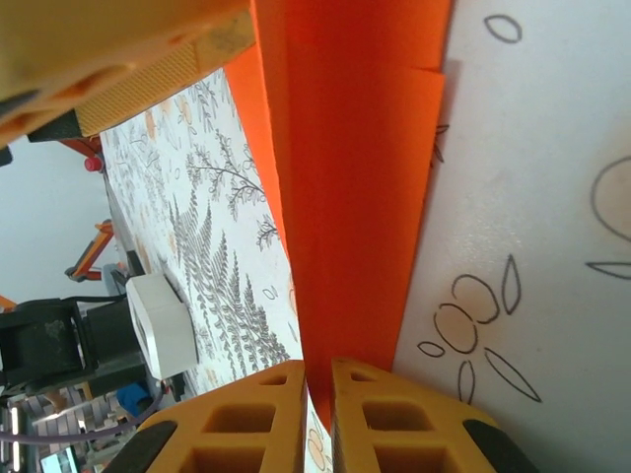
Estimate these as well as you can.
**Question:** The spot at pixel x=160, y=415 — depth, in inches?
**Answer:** approx. 2.6 in

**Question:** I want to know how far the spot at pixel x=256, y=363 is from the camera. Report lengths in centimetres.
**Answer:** approx. 17.3 cm

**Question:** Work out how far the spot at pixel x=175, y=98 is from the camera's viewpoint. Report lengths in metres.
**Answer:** approx. 0.184 m

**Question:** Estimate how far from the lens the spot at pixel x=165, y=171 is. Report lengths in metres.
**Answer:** approx. 0.241 m

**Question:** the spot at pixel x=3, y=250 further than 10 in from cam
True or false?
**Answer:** true

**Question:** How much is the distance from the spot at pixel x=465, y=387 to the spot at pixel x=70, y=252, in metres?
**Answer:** approx. 0.773 m

